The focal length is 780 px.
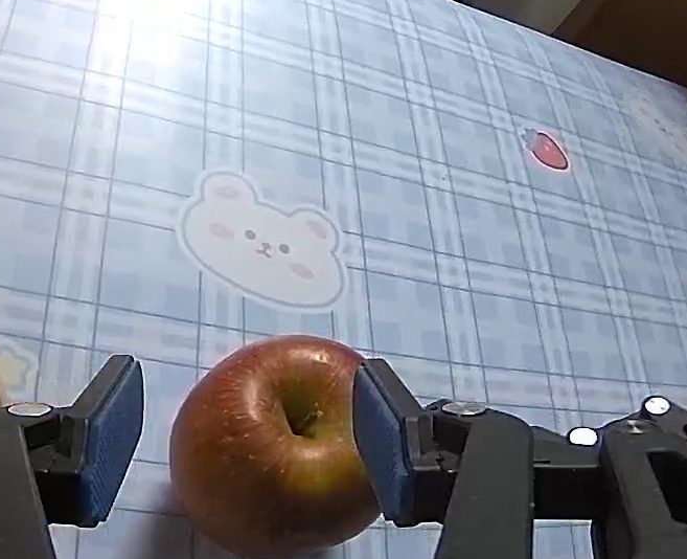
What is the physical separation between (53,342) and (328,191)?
0.423 feet

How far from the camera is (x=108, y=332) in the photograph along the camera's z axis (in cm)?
23.6

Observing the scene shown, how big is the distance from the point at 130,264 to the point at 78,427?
15.3cm

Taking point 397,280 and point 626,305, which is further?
point 626,305

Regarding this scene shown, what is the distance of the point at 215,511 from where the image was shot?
190 millimetres

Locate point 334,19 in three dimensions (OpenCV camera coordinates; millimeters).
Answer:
(-3, -126, 369)

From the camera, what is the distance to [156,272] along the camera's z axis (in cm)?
25.5

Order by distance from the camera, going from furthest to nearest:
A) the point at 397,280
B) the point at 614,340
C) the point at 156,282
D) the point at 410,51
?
the point at 410,51, the point at 614,340, the point at 397,280, the point at 156,282

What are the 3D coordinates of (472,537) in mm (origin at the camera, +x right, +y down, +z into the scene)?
(13, 26, 75)

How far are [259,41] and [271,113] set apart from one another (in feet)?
0.140

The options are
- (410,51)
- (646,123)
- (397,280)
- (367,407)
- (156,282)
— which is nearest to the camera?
(367,407)

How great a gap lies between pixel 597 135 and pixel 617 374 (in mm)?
157

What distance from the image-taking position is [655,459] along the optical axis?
89mm

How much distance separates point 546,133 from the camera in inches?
15.98

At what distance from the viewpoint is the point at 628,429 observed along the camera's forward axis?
0.319 feet

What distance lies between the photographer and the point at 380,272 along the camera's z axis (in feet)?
0.989

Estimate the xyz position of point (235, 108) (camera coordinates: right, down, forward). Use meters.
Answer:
(-0.043, -0.068, 0.307)

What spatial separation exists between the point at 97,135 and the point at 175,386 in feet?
0.318

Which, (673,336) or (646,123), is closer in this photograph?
(673,336)

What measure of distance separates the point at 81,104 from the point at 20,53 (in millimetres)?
32

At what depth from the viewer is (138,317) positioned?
24.3 cm

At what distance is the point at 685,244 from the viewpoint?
421 mm

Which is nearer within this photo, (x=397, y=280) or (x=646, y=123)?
(x=397, y=280)
